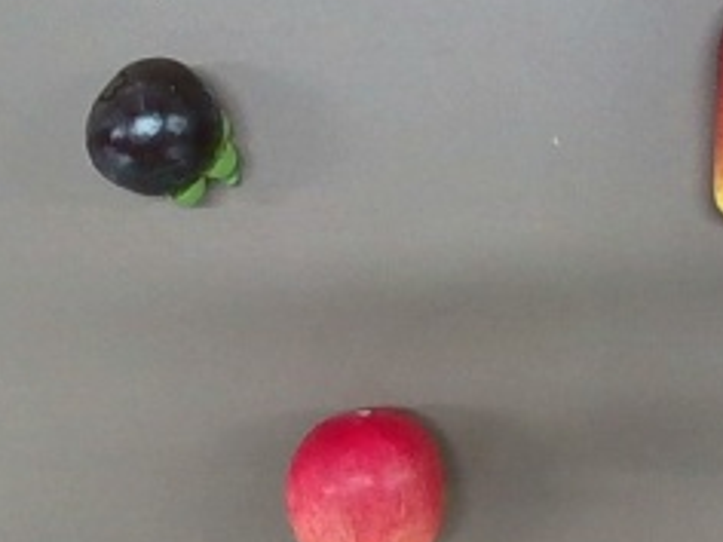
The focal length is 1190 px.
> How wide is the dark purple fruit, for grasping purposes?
The width across the dark purple fruit works out to 5.9 cm.
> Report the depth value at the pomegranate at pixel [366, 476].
The camera depth at the pomegranate at pixel [366, 476] is 54.2 cm.
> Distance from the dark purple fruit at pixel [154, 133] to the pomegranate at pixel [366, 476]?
The distance of the pomegranate at pixel [366, 476] from the dark purple fruit at pixel [154, 133] is about 18.1 cm.
